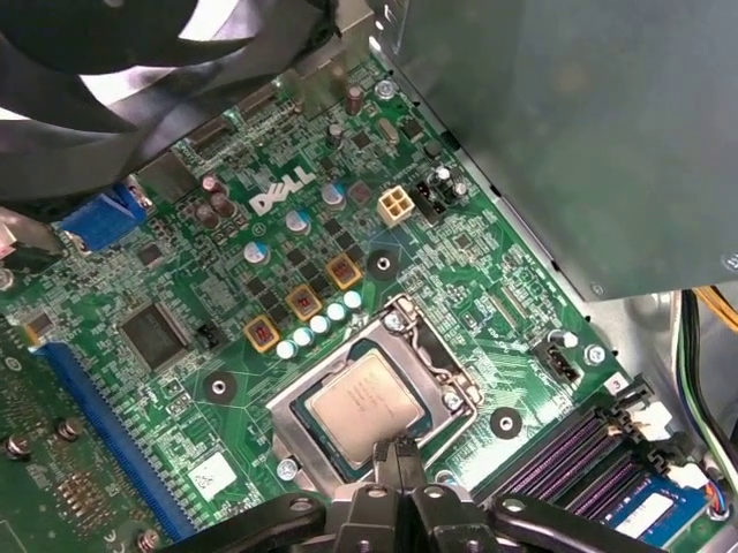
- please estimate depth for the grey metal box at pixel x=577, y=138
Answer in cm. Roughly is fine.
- The estimated depth of the grey metal box at pixel x=577, y=138 from the camera is 13 cm.
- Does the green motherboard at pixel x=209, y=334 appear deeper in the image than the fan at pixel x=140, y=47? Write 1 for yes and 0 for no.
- 1
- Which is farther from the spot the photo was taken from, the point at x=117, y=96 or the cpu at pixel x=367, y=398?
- Of the point at x=117, y=96 and the cpu at pixel x=367, y=398, the one farther from the camera is the cpu at pixel x=367, y=398.
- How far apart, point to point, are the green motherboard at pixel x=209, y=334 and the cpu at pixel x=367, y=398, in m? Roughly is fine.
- The 3D distance between the green motherboard at pixel x=209, y=334 and the cpu at pixel x=367, y=398 comes to 0.06 m.
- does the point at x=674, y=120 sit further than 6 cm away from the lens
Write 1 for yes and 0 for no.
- 1
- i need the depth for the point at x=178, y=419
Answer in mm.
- The estimated depth of the point at x=178, y=419 from the camera is 165 mm.
